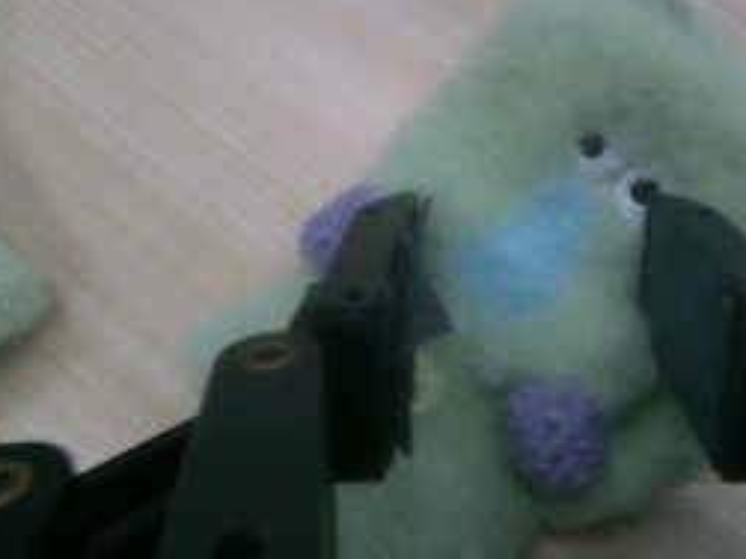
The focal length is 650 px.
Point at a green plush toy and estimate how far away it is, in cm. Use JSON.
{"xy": [601, 108], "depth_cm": 11.6}
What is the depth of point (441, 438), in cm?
8.8
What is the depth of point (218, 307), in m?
0.122
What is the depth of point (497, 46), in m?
0.121
